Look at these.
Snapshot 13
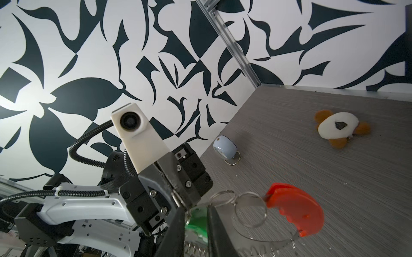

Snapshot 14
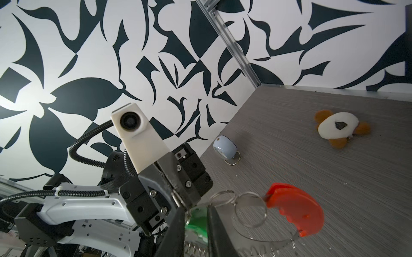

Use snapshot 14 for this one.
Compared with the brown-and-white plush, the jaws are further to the left in the image.
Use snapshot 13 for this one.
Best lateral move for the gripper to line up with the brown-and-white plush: right.
